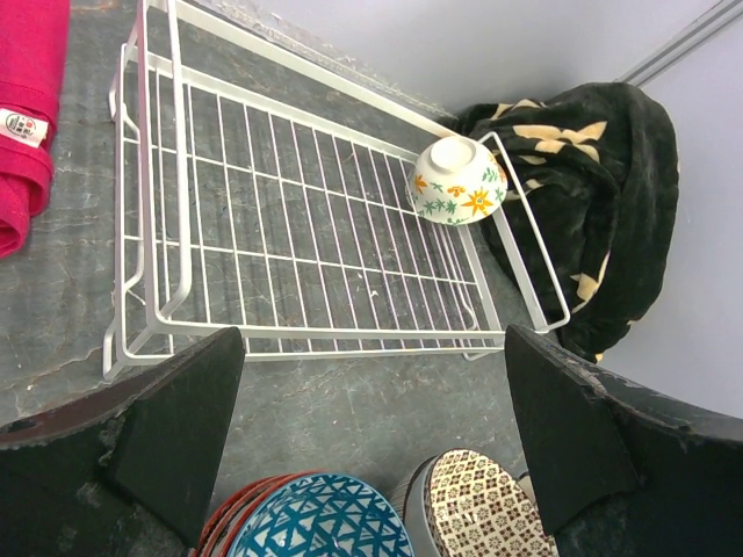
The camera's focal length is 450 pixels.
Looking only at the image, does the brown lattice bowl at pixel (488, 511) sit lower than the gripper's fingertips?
yes
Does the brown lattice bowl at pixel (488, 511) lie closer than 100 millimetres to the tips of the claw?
no
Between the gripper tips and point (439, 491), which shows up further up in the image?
the gripper tips
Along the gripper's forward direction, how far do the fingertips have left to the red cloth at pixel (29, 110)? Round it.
21 centimetres
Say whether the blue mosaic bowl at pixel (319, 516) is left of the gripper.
yes
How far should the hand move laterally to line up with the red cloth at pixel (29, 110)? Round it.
left: 24 centimetres
